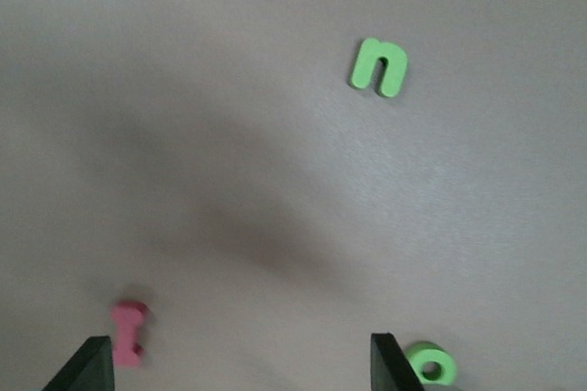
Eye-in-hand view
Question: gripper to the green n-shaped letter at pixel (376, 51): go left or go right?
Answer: Going by the photo, right.

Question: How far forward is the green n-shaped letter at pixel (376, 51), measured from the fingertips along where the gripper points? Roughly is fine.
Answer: Roughly 5 cm ahead of the tips.

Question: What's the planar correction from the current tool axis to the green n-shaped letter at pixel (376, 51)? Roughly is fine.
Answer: The gripper should go 6 cm to the right and 12 cm up.

